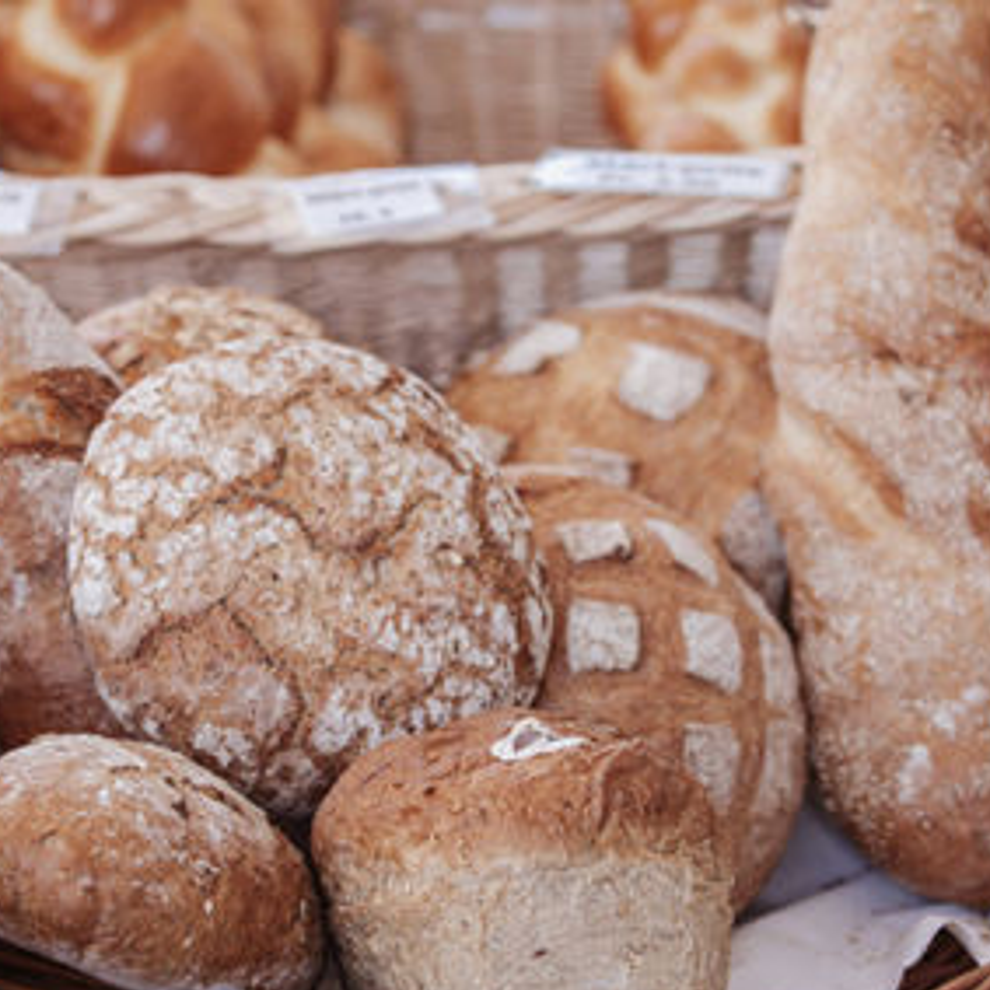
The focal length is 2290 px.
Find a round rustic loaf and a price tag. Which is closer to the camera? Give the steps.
Round rustic loaf: pixel (299, 564), depth ≈ 98.0 cm
Price tag: pixel (662, 173), depth ≈ 132.8 cm
Depths: 98.0 < 132.8
Answer: round rustic loaf
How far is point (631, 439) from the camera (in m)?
1.200
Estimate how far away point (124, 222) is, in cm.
127.9
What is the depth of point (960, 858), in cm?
110.3
